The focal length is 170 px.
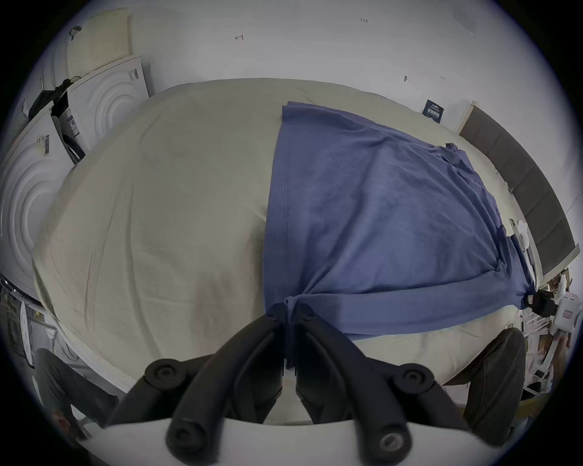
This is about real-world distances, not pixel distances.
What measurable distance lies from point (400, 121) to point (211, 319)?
70.1 cm

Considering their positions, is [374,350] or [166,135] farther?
[166,135]

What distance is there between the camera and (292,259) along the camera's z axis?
15.4cm

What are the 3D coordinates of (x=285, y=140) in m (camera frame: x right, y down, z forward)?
(-0.010, -0.148, 0.246)

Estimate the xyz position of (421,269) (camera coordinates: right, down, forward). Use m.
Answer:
(0.153, 0.042, 0.164)

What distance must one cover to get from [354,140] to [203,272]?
0.981 ft

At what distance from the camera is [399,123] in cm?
40.4

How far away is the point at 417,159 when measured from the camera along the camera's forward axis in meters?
0.257

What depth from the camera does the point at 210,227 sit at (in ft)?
0.523

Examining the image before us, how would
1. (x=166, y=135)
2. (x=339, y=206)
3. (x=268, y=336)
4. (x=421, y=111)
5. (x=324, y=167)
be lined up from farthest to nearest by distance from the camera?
(x=421, y=111), (x=166, y=135), (x=324, y=167), (x=339, y=206), (x=268, y=336)

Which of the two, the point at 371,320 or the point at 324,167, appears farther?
the point at 324,167

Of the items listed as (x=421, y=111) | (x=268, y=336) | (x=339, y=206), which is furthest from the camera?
(x=421, y=111)

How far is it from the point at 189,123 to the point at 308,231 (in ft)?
1.158

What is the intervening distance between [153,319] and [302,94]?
63.7 centimetres

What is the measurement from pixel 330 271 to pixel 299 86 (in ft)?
2.408

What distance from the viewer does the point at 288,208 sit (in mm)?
176

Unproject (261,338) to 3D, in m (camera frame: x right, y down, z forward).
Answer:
(-0.014, 0.050, 0.071)

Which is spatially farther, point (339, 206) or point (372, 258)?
point (339, 206)

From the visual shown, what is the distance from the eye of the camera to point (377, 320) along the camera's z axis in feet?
0.440

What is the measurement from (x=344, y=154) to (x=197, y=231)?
0.228 meters

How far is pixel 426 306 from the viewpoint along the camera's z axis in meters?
0.140

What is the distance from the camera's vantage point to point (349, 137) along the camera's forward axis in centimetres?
26.4

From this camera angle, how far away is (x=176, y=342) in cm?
10.4
